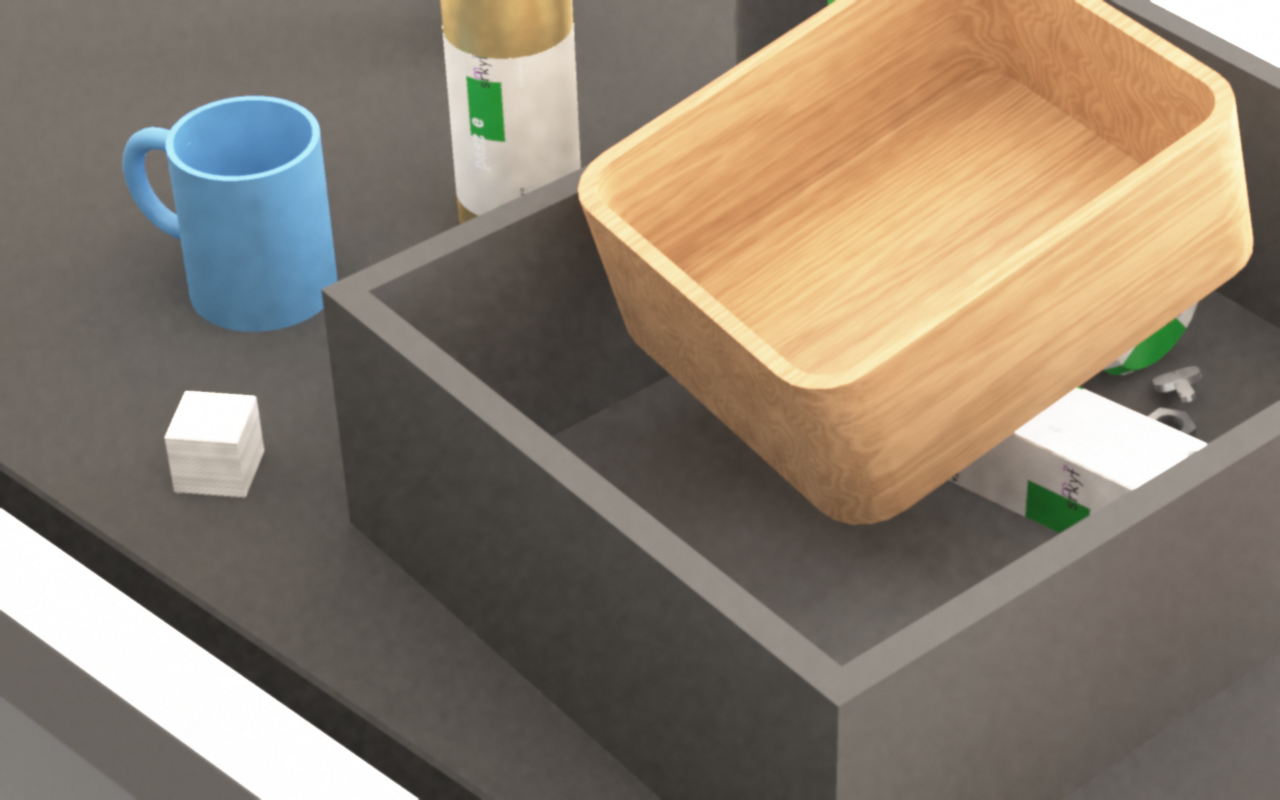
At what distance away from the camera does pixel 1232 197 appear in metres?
1.050

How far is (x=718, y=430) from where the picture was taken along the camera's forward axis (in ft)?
3.899

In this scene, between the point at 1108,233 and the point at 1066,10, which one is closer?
the point at 1108,233

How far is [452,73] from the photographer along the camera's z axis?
1.260 metres

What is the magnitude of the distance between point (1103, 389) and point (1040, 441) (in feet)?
0.331

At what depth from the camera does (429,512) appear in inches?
42.69

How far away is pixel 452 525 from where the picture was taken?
1.072 metres

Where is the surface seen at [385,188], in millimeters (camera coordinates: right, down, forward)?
(-123, -103, 1346)

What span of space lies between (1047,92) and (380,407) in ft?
1.024

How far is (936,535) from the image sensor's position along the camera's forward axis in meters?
1.131

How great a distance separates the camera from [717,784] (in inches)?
38.72

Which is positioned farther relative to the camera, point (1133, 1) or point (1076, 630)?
point (1133, 1)

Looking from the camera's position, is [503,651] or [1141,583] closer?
[1141,583]

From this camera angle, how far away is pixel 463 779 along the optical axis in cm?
103.7

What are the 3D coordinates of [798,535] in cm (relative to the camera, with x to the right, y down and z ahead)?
(6.5, 5.5, 113.4)

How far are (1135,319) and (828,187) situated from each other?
16.5 cm

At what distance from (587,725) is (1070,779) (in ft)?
0.595
